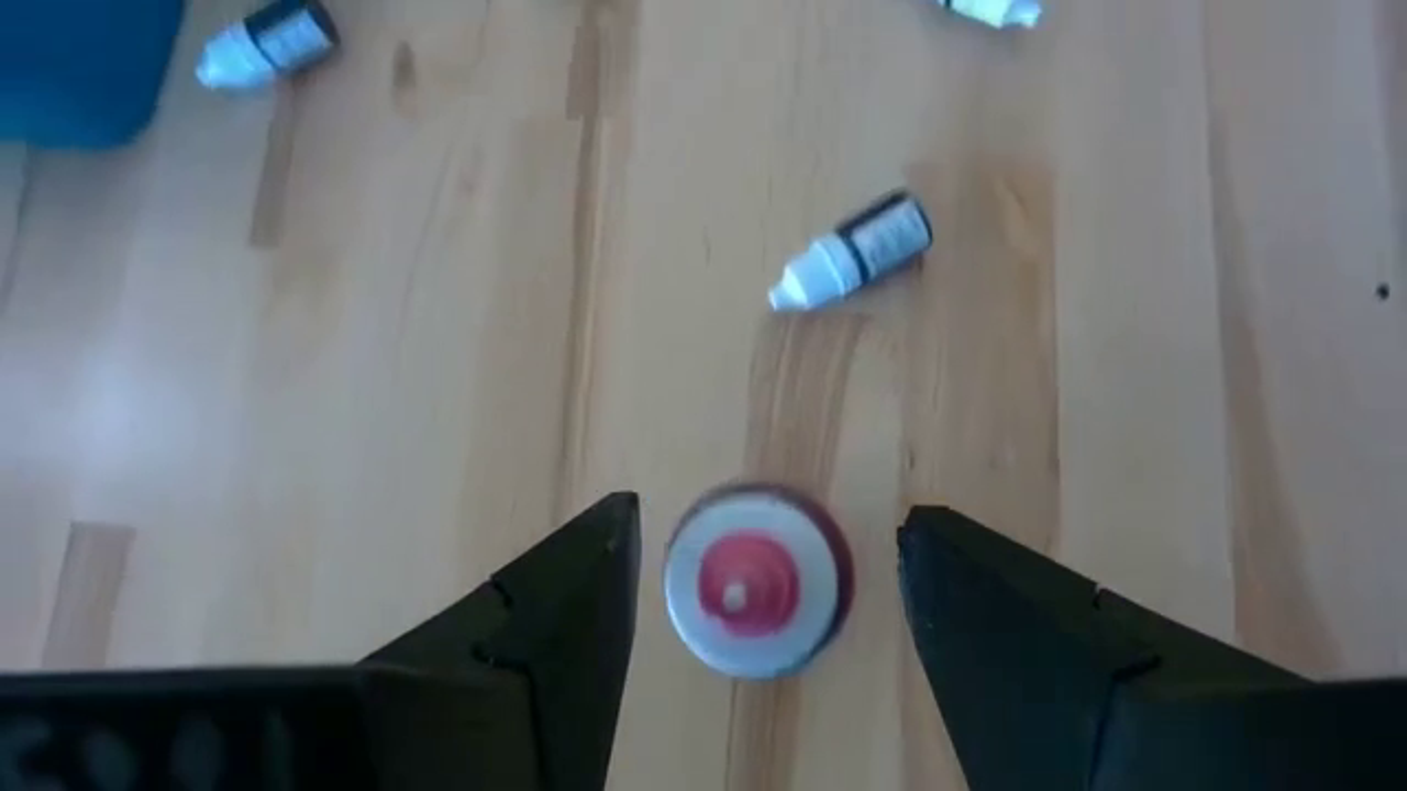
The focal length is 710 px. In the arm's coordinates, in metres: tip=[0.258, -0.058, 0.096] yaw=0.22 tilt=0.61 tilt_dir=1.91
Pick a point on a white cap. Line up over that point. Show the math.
White cap: pixel (755, 576)
Where the gripper would land: (775, 526)
Gap right in the image ~ -0.003 m
Gap up in the image ~ -0.008 m
Image right, in the arm's axes = (cos(yaw), sin(yaw)) = (cos(0.22), sin(0.22)) = (0.976, 0.218)
Image up, in the arm's axes = (-sin(yaw), cos(yaw)) = (-0.218, 0.976)
Move = gap right * image right + gap up * image up = -0.003 * (0.976, 0.218) + (-0.008) * (-0.218, 0.976) = (-0.001, -0.008) m
Target = tip + move = (0.258, -0.058) + (-0.001, -0.008) = (0.257, -0.066) m
Length of the move = sqrt((-0.001)**2 + (-0.008)**2) = 0.008 m
Lined up to begin with (within 0.02 m)? 0.008 < 0.02, so yes
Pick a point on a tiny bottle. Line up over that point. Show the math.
Tiny bottle: pixel (854, 249)
Where the gripper would land: (775, 526)
Gap right in the image ~ 0.023 m
Gap up in the image ~ 0.081 m
Image right, in the arm's axes = (cos(yaw), sin(yaw)) = (cos(0.22), sin(0.22)) = (0.976, 0.218)
Image up, in the arm's axes = (-sin(yaw), cos(yaw)) = (-0.218, 0.976)
Move = gap right * image right + gap up * image up = 0.023 * (0.976, 0.218) + 0.081 * (-0.218, 0.976) = (0.005, 0.084) m
Target = tip + move = (0.258, -0.058) + (0.005, 0.084) = (0.263, 0.026) m
Length of the move = sqrt(0.005**2 + 0.084**2) = 0.084 m
Lined up to begin with (within 0.02 m)? 0.084 >= 0.02, so no
